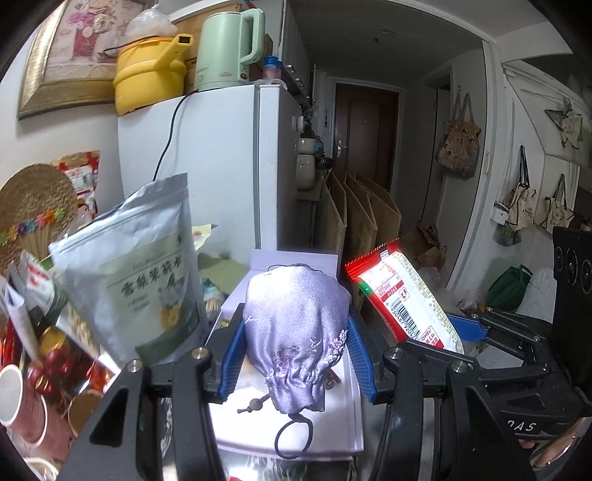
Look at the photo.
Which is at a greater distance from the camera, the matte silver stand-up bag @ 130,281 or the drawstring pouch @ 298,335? matte silver stand-up bag
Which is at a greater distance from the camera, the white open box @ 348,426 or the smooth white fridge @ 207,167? smooth white fridge
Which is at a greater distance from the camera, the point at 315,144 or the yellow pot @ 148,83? point at 315,144
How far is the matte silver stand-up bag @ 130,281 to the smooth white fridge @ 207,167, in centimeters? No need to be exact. 37
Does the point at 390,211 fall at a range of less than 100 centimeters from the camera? yes
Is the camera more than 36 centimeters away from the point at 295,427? no
